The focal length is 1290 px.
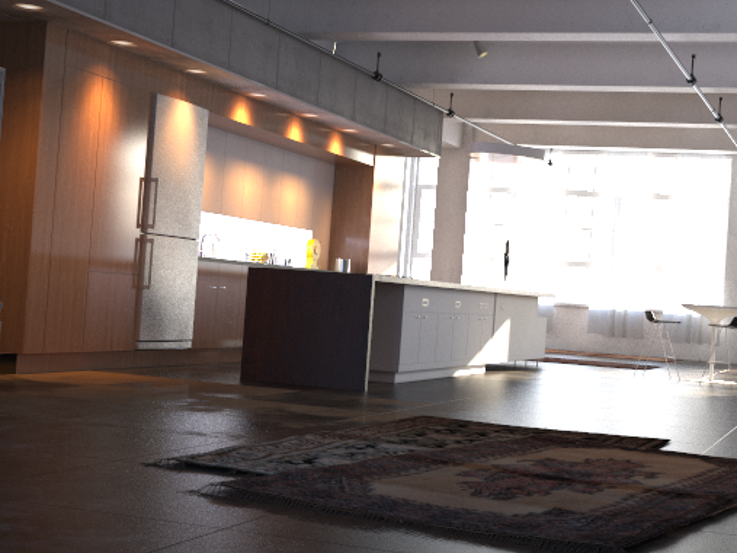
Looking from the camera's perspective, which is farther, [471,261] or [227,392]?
[471,261]

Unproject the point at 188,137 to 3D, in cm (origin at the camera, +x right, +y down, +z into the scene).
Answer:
(-166, -128, 1201)

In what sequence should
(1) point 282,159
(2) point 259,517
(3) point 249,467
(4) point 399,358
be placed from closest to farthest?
(2) point 259,517 < (3) point 249,467 < (4) point 399,358 < (1) point 282,159

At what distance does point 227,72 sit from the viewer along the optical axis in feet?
38.5

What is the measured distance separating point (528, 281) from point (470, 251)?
2.53m

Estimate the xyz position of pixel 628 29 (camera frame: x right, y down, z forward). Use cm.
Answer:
(250, -237, 1224)

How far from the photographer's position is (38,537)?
3.94 metres

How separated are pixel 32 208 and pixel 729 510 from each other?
640cm

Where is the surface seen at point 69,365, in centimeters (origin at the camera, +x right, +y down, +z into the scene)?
(-244, 73, 1068)

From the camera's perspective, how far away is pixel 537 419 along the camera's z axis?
8975 millimetres

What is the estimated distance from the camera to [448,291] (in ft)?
42.4

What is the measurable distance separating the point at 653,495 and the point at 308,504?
1.59m

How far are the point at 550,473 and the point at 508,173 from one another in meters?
19.0

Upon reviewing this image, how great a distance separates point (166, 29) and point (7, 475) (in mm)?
6285

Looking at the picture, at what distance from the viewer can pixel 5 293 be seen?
10.1 metres

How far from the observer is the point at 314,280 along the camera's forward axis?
10.8 m

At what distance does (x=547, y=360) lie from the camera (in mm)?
18623

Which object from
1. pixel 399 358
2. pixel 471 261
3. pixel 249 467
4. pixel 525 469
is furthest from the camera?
pixel 471 261

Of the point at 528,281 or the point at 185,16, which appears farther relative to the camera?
the point at 528,281

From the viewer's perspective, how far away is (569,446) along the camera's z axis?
23.5 ft

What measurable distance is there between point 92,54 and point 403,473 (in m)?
6.14

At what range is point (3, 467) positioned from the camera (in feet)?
17.3

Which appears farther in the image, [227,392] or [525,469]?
[227,392]
